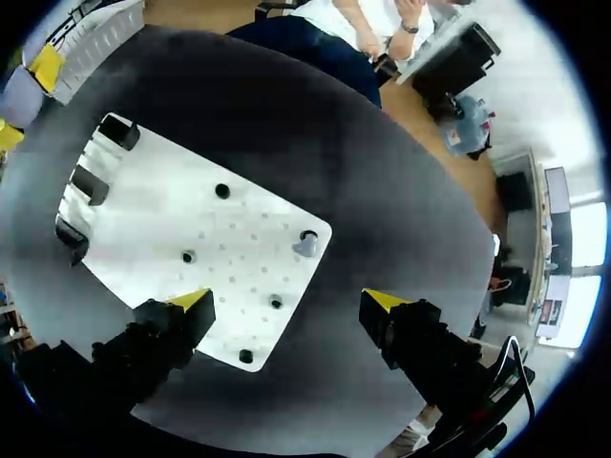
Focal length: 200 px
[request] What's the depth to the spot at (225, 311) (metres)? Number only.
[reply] 0.153
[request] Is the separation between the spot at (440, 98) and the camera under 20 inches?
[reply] no
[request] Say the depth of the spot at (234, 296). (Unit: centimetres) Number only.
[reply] 15.6
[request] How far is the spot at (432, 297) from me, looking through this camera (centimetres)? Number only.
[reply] 21.1
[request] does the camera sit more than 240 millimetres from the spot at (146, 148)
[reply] no
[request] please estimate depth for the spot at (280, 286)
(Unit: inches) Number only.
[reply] 6.5
